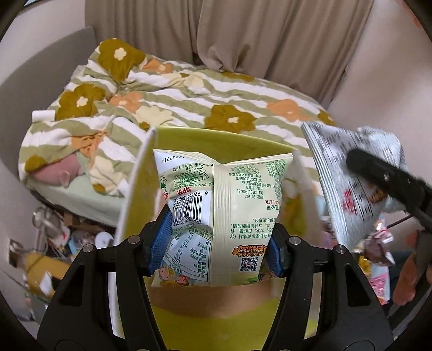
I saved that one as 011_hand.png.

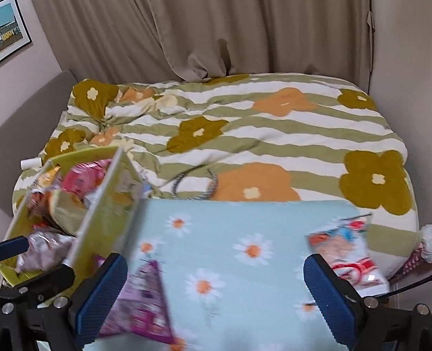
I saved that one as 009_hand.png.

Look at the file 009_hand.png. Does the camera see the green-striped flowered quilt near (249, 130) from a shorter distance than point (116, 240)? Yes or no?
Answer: no
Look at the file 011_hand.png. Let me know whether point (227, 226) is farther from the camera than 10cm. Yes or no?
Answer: no
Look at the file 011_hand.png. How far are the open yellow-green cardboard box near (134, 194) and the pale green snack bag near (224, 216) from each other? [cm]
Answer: 14.3cm
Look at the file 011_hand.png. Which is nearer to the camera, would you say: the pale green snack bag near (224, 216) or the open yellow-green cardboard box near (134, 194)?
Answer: the pale green snack bag
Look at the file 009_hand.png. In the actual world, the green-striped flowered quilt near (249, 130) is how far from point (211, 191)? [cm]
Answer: 29.3cm
